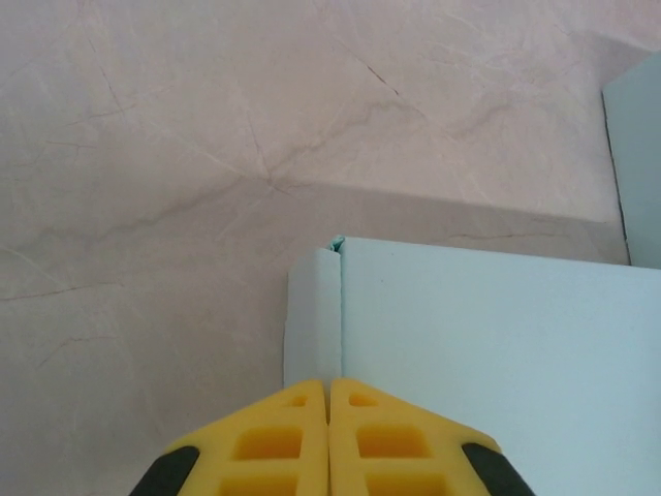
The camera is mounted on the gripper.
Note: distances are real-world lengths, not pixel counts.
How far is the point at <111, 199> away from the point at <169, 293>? It's about 3.5cm.
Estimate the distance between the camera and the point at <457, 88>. Approximately 18.1cm.
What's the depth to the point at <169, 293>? Roughly 12.5cm.
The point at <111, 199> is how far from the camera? Roughly 12.5cm from the viewpoint.
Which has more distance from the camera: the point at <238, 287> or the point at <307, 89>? That would be the point at <307, 89>.
